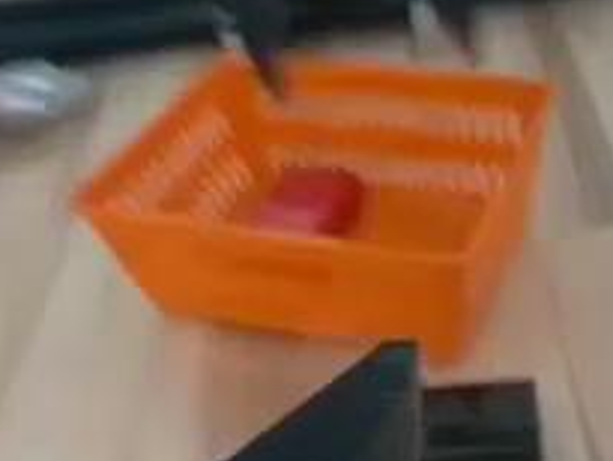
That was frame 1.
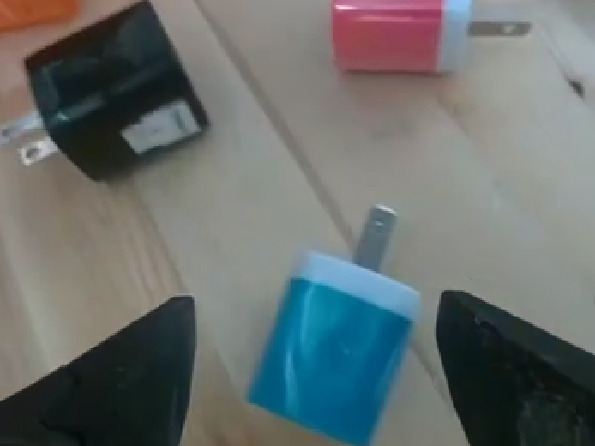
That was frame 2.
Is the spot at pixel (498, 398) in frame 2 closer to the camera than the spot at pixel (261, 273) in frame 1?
yes

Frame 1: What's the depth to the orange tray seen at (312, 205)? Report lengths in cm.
39.9 cm

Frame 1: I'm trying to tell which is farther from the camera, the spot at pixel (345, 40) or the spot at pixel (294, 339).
the spot at pixel (345, 40)

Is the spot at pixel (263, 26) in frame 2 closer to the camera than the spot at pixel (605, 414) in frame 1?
yes

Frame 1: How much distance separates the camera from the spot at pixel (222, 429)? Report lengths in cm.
33.2 cm

